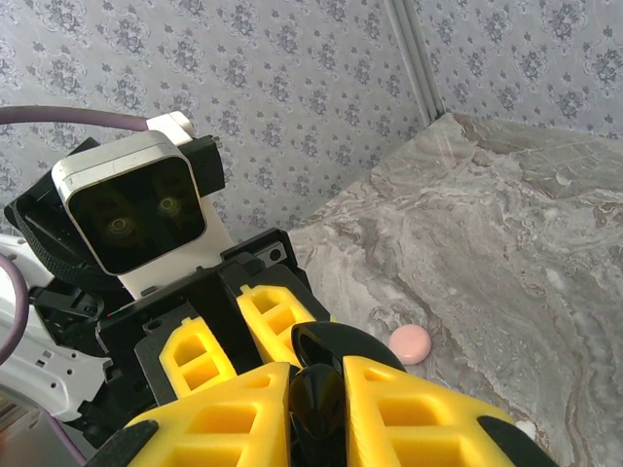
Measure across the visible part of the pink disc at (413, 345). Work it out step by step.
True size ~ 4.7 cm
Endpoints: (398, 328), (425, 359)
Apparent size = sqrt((425 - 398)**2 + (359 - 328)**2) = 41 px
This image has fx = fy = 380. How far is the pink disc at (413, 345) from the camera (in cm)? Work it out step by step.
Depth = focal length * true size / apparent size = 380 * 4.7 / 41 = 43.6 cm
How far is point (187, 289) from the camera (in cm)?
16.4
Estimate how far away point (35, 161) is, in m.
0.592
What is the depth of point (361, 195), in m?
0.745
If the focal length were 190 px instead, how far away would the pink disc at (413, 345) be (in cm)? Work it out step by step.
Depth = focal length * true size / apparent size = 190 * 4.7 / 41 = 21.8 cm
